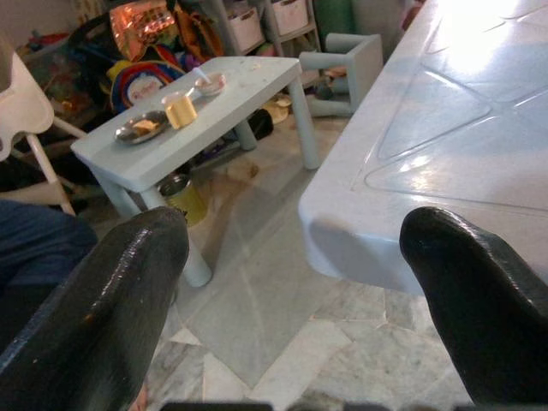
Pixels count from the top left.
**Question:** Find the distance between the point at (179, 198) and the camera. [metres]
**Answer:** 1.295

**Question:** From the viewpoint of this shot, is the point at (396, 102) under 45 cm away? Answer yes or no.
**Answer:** yes

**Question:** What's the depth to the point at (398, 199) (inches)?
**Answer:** 6.5

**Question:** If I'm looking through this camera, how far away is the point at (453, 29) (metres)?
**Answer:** 0.344

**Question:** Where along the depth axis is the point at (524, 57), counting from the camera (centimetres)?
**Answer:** 25.5

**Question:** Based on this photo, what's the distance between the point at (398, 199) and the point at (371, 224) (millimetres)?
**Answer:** 17

